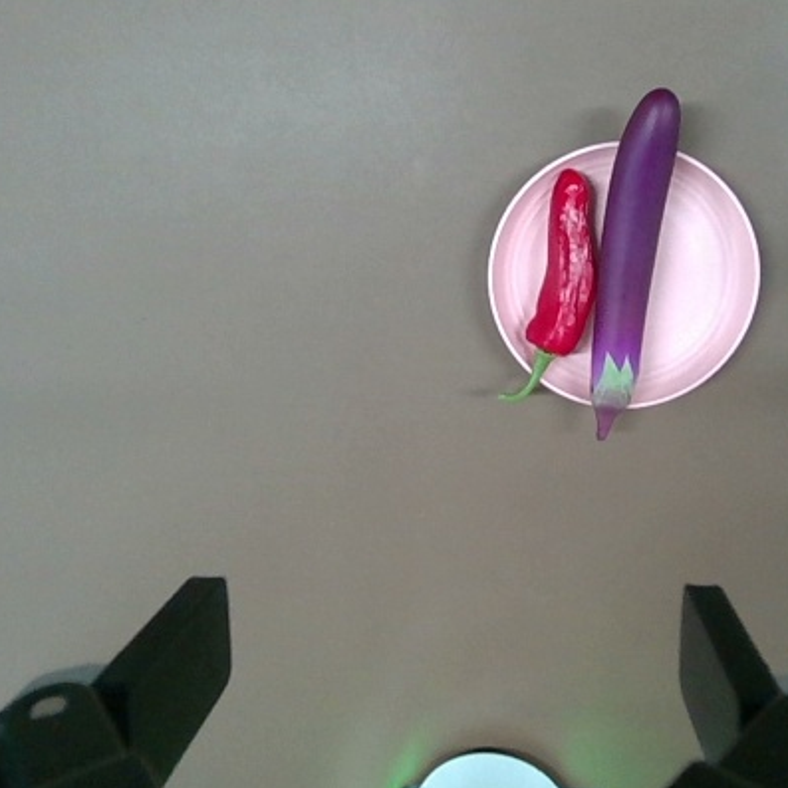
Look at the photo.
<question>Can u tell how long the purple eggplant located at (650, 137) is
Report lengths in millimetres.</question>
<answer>around 252 millimetres</answer>
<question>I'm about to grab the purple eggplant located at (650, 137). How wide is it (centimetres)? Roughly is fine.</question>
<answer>around 4 centimetres</answer>
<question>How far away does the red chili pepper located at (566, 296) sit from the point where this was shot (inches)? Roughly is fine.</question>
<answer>around 22 inches</answer>
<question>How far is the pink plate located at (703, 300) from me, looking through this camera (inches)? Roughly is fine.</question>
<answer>around 23 inches</answer>
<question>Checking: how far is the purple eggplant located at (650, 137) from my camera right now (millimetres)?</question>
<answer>around 501 millimetres</answer>
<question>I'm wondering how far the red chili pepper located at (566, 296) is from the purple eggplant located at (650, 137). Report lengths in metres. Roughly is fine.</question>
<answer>around 0.13 metres</answer>
